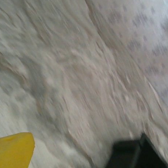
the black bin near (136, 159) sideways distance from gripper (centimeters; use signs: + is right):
6.0
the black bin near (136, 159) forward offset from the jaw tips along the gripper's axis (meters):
0.115
